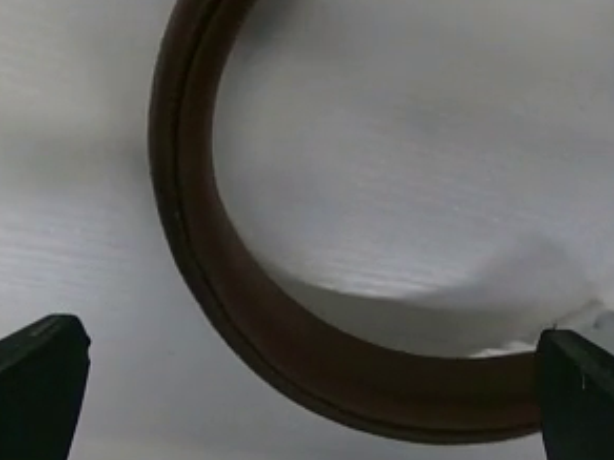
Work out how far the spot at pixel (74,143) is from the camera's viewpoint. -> Approximately 20.3 cm.
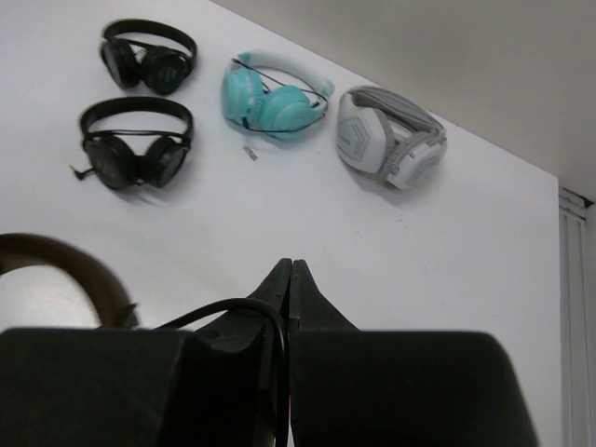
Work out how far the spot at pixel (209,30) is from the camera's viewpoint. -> Approximately 69.3 cm.
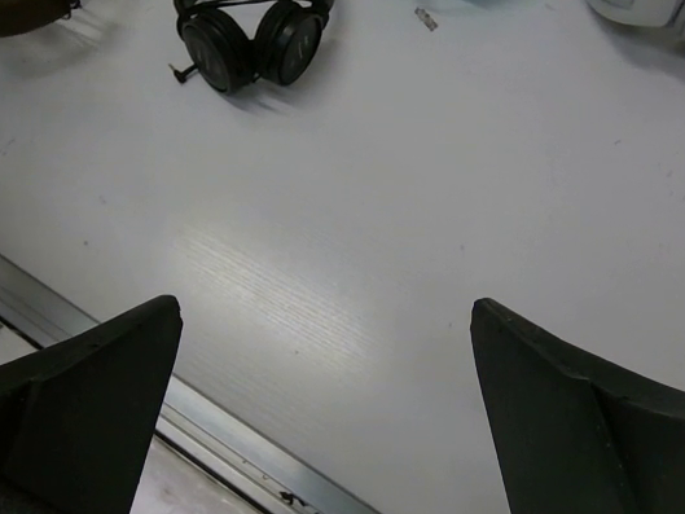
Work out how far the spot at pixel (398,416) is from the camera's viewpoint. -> Approximately 36.0 cm.
